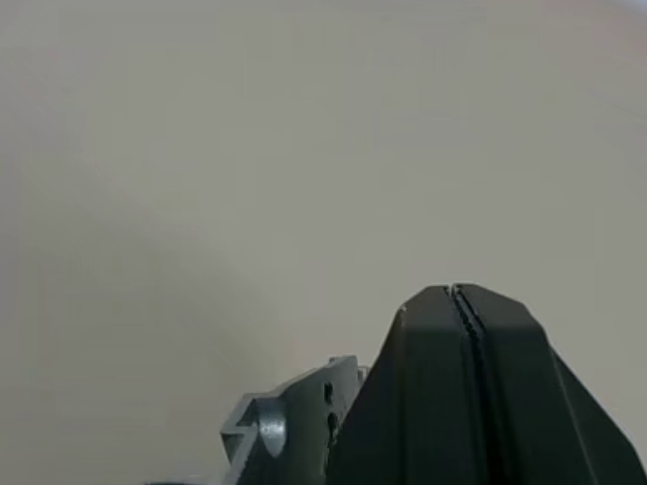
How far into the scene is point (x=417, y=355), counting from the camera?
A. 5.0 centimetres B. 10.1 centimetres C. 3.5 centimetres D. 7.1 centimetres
D
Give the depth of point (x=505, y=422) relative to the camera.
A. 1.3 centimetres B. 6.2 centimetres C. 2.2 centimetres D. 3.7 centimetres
B
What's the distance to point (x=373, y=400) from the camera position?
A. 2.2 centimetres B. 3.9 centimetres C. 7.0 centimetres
C
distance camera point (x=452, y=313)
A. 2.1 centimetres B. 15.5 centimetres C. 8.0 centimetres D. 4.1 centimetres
C
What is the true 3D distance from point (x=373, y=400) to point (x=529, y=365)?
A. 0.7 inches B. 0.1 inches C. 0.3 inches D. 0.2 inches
A
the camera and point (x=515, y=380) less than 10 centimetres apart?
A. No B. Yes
B
